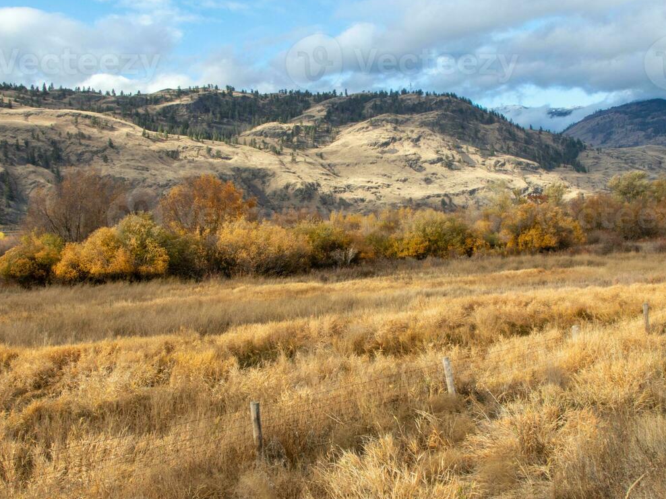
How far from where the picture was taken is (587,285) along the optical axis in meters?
27.5

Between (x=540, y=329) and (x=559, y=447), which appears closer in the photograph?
(x=559, y=447)

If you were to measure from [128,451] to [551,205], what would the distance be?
5910 centimetres

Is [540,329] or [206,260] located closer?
[540,329]

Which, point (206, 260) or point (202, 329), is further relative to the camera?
point (206, 260)

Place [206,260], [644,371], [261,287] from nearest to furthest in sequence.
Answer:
[644,371] < [261,287] < [206,260]

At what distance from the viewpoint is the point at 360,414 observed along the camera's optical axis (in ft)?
24.6

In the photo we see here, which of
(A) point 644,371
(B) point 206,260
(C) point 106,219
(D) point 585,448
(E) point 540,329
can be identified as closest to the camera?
(D) point 585,448

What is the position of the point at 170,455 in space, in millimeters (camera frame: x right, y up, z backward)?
(-2013, -2568, -6463)

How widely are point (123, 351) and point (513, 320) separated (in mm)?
10879

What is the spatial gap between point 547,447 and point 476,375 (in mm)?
3506

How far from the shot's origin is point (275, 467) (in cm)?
609

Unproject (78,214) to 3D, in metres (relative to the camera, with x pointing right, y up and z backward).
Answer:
(-26.33, 3.66, -53.87)

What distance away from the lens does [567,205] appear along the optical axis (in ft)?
243

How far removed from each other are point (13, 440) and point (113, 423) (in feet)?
4.25

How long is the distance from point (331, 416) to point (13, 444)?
4320 mm

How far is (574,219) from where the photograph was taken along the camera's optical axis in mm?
64118

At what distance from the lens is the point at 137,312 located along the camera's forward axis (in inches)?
824

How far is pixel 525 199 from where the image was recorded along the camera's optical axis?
6644 cm

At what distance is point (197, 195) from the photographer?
64.7 metres

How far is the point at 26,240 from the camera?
37963 millimetres

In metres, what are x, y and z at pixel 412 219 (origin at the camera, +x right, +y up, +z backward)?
(8.84, 3.35, -55.28)

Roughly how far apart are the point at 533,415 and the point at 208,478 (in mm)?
4066
